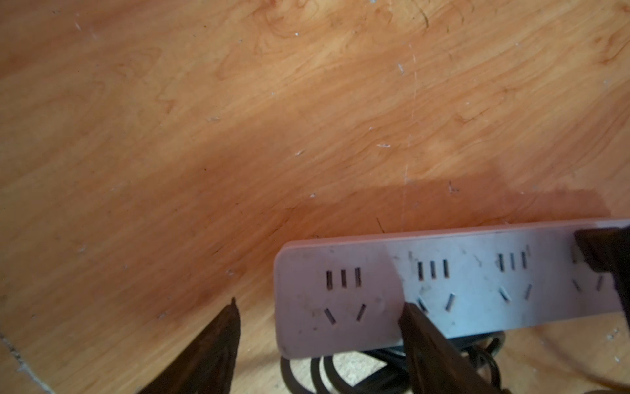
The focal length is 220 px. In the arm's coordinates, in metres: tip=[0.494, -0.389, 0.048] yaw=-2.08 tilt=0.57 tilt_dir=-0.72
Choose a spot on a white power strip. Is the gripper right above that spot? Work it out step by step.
White power strip: at (495, 278)
Where the gripper would land: (319, 315)
Gap right in the image ≈ 0.080 m
Gap up in the image ≈ 0.013 m
Image right, in the arm's axes = (cos(yaw), sin(yaw)) = (cos(-2.08), sin(-2.08)) = (-0.487, -0.873)
Image up, in the arm's axes = (-sin(yaw), cos(yaw)) = (0.873, -0.487)
Move = gap right × image right + gap up × image up = 0.080 × (-0.487, -0.873) + 0.013 × (0.873, -0.487) = (-0.028, -0.076) m
New position = tip + move = (0.494, -0.389) + (-0.028, -0.076) = (0.466, -0.465) m
Distance to move = √((-0.028)² + (-0.076)²) = 0.081 m
Lined up (within 0.02 m)? 0.081 ≥ 0.02, so no
